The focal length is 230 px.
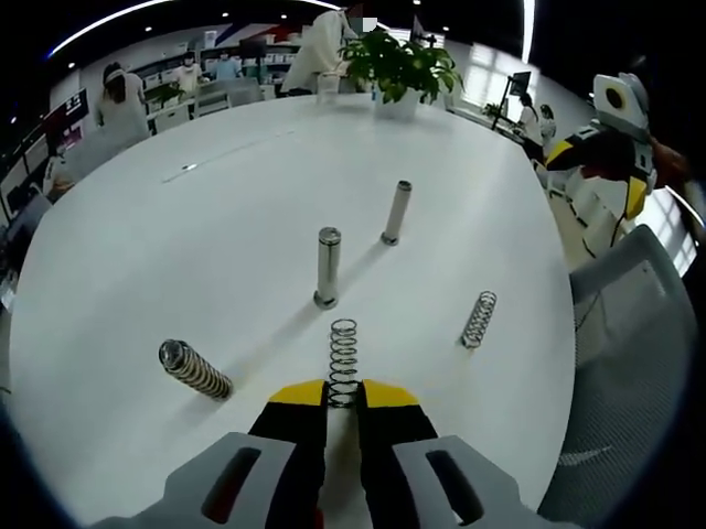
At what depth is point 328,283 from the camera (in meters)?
0.139

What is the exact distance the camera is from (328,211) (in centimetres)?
22.8

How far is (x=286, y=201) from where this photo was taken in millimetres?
235

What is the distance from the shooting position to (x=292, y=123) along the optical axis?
0.474 m

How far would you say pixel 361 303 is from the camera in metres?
0.160

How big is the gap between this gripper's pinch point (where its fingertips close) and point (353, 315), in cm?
4.9

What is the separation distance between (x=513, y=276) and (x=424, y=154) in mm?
309

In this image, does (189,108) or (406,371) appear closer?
(406,371)

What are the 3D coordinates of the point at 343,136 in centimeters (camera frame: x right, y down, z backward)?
(-0.7, -28.5, -41.8)

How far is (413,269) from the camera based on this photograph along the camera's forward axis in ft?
0.611

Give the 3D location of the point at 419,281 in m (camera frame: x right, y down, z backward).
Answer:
(0.057, 0.005, -0.179)

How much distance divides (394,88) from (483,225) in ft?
1.819

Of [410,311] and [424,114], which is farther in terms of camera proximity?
[424,114]

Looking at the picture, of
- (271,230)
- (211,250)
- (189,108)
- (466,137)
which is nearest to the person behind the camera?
(211,250)

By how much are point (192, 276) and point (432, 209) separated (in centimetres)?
25.6

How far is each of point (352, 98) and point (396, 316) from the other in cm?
124.3

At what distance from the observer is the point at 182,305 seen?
14.0 cm

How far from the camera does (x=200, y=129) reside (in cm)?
48.3

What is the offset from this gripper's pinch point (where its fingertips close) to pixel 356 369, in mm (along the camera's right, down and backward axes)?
(2, -3, -13)

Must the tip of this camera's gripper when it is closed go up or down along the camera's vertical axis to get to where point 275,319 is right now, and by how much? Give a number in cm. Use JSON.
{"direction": "up", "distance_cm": 3.0}

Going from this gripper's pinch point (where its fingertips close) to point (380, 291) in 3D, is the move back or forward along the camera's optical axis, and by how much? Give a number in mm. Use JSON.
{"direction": "forward", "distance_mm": 53}

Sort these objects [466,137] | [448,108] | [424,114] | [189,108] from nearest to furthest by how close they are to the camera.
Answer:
[466,137]
[424,114]
[189,108]
[448,108]

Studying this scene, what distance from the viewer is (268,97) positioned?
89.36 inches

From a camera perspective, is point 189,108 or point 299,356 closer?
point 299,356

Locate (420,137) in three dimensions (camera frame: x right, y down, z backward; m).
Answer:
(0.189, -0.353, -0.501)

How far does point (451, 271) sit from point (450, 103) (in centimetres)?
360.3

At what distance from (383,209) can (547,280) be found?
217 millimetres
